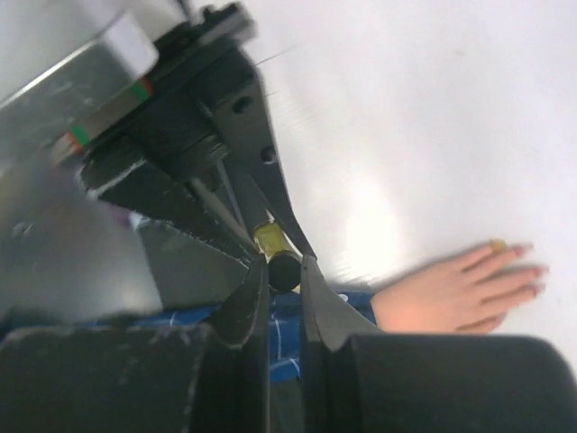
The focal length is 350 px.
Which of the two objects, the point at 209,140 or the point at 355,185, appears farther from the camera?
the point at 355,185

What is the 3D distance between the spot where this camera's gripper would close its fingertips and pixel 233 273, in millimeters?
287

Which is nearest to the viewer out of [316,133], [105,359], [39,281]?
[105,359]

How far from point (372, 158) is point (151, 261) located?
29.8 centimetres

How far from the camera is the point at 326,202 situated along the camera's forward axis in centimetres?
41.4

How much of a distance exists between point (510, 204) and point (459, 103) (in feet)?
0.42

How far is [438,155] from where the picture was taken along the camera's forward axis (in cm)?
39.8

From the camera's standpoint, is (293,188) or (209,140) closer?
(209,140)

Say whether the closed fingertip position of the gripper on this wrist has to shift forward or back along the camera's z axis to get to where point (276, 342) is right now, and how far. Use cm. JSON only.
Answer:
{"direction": "forward", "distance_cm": 23.3}

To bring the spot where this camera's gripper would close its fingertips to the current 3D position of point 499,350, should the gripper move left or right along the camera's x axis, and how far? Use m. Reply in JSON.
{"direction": "right", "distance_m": 0.021}

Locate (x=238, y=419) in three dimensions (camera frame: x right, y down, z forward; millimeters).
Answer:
(-9, 36, 64)

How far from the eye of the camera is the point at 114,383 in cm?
3.1

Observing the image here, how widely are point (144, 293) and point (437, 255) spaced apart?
14.02 inches

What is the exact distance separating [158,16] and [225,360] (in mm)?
101

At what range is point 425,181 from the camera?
1.312 ft

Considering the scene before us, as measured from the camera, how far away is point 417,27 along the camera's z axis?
15.71 inches

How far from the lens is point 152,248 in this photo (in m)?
0.44

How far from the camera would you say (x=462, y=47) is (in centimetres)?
39.3

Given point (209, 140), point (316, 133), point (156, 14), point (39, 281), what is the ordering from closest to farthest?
1. point (156, 14)
2. point (209, 140)
3. point (316, 133)
4. point (39, 281)

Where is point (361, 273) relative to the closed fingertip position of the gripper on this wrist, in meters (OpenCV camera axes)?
(0.085, 0.044, 0.260)

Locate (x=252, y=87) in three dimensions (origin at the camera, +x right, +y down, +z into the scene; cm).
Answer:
(-1.2, -4.4, 11.5)

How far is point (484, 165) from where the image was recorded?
39.1cm

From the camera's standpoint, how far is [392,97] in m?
0.40

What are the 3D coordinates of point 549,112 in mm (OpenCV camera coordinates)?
(286, -119, 382)

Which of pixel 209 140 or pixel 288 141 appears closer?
pixel 209 140

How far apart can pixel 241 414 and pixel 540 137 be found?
447 mm

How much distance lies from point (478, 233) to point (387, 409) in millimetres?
412
